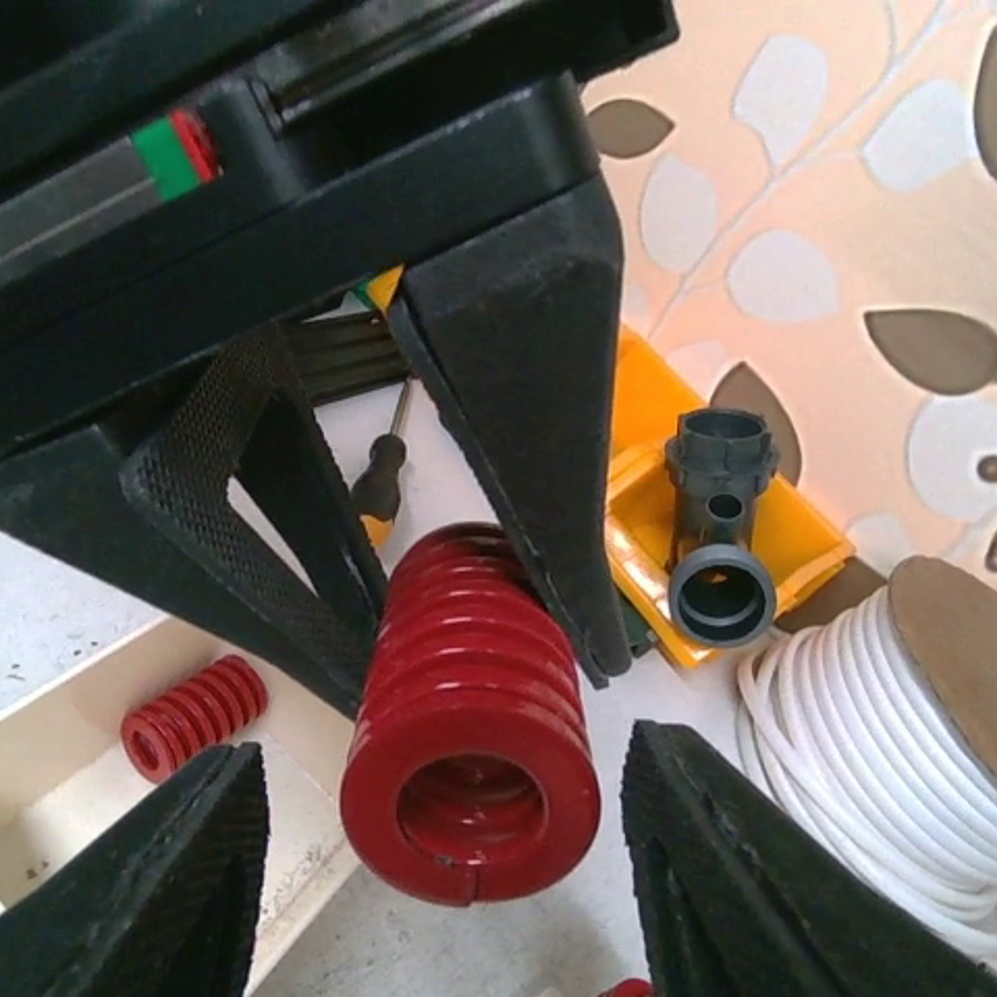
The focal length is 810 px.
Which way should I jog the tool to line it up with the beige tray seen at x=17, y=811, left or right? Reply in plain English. In this image, the beige tray seen at x=17, y=811 sits on the gripper's left.
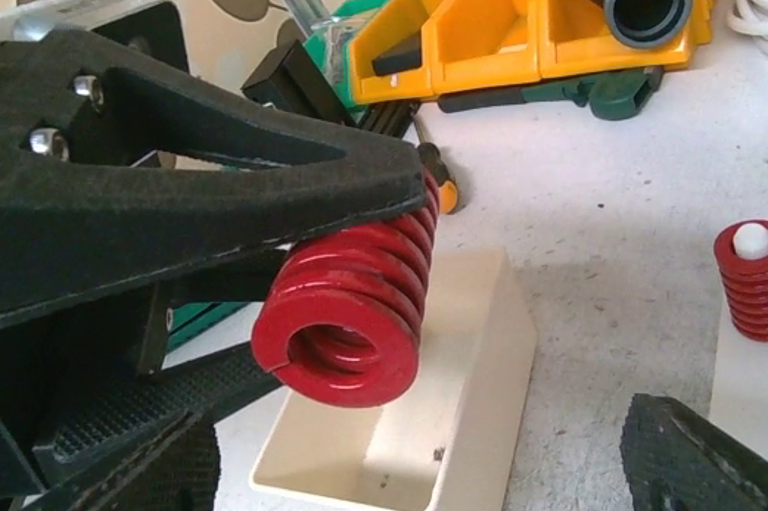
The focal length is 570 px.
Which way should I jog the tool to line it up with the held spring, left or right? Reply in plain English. In this image, the held spring sits on the gripper's left.
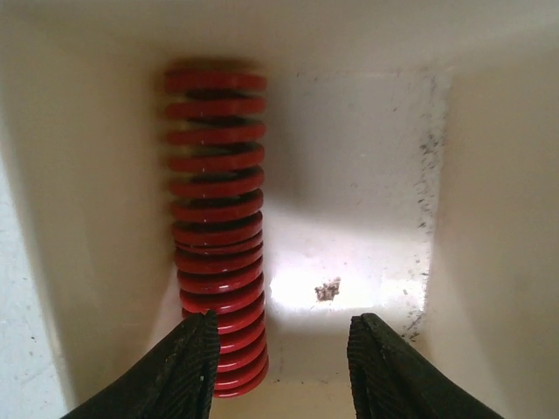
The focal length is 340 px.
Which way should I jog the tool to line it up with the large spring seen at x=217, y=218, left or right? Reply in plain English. In this image, the large spring seen at x=217, y=218 sits on the gripper's left.
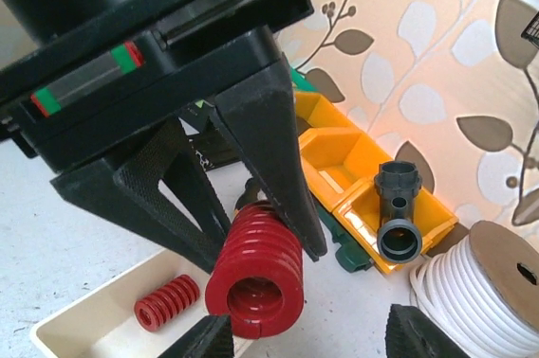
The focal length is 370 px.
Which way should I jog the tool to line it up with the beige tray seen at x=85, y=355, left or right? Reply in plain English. In this image, the beige tray sits on the gripper's left.
